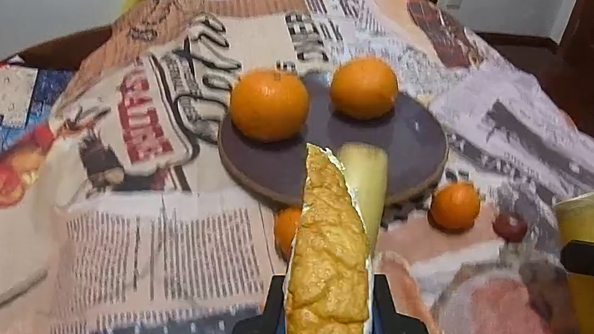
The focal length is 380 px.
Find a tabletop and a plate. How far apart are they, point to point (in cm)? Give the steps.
Tabletop: at (133, 225), depth ≈ 23.9 cm
Plate: at (412, 144), depth ≈ 32.9 cm
Difference across the image ≈ 21.8 cm
Depth difference = 32.9 - 23.9 = 9.0 cm
Straight-line distance = √(difference across the image² + depth difference²) = √(21.8² + 9.0²) = 23.6 cm
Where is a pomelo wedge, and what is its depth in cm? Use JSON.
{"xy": [328, 331], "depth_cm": 8.7}
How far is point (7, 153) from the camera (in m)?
0.274
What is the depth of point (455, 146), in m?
0.342
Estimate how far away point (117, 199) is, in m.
0.246
